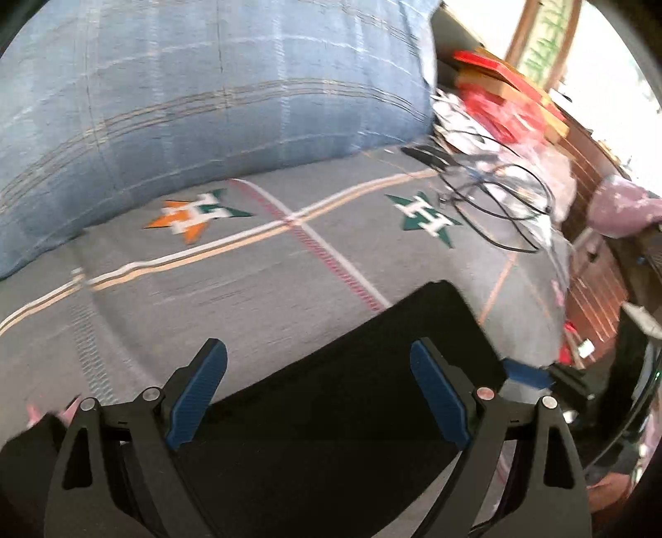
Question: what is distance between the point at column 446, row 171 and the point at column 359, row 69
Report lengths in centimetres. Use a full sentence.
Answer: From the point at column 446, row 171 to the point at column 359, row 69 it is 24.1cm.

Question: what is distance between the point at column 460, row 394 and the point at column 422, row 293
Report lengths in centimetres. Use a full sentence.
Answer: From the point at column 460, row 394 to the point at column 422, row 293 it is 14.1cm.

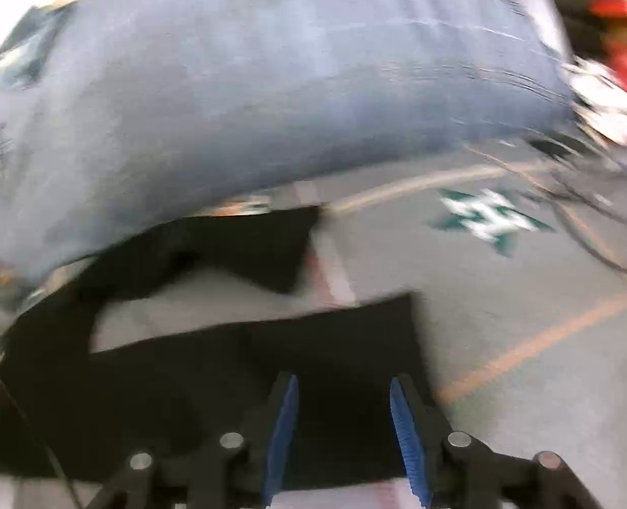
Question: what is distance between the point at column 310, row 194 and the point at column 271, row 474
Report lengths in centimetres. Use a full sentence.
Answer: From the point at column 310, row 194 to the point at column 271, row 474 it is 31.8cm.

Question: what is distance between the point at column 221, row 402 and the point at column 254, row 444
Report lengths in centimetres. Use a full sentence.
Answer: From the point at column 221, row 402 to the point at column 254, row 444 it is 12.8cm.

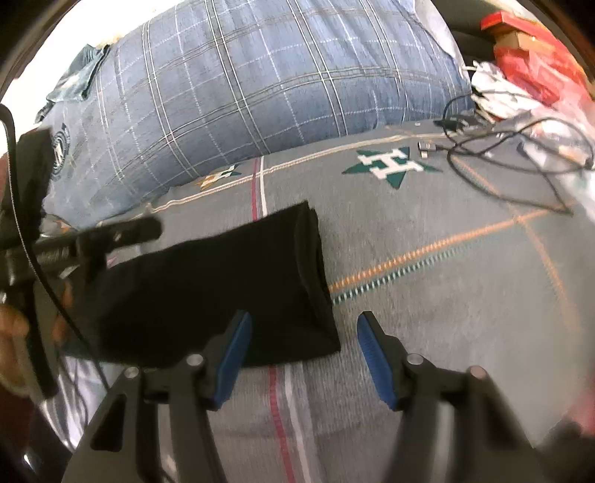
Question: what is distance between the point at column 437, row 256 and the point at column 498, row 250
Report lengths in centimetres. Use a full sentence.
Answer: From the point at column 437, row 256 to the point at column 498, row 250 it is 6.0cm.

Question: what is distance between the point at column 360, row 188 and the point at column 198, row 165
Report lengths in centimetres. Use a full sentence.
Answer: From the point at column 360, row 188 to the point at column 198, row 165 it is 34.8cm.

